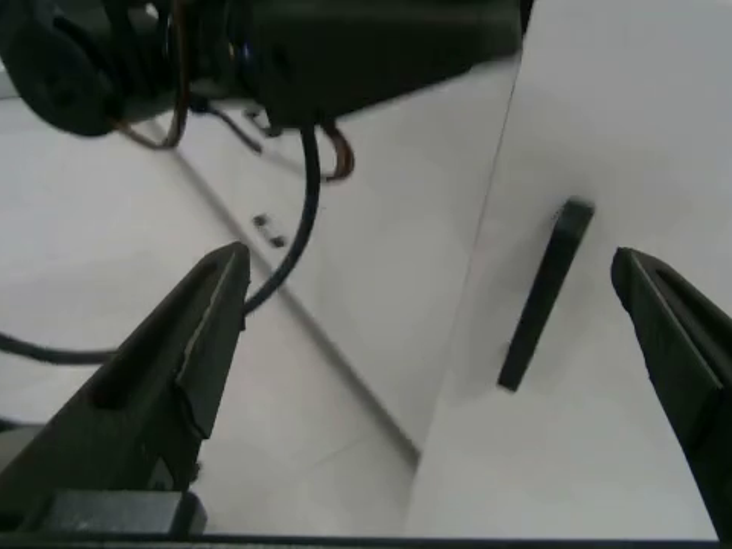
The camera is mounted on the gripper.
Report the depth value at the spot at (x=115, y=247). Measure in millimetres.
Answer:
1232 mm
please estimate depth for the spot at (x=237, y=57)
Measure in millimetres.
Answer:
219 mm
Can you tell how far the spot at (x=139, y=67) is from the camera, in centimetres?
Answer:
26.4 cm
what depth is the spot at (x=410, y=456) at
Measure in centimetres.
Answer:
84.2 cm
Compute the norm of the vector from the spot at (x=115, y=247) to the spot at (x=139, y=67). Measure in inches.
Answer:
42.6 in
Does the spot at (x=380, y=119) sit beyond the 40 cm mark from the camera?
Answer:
yes
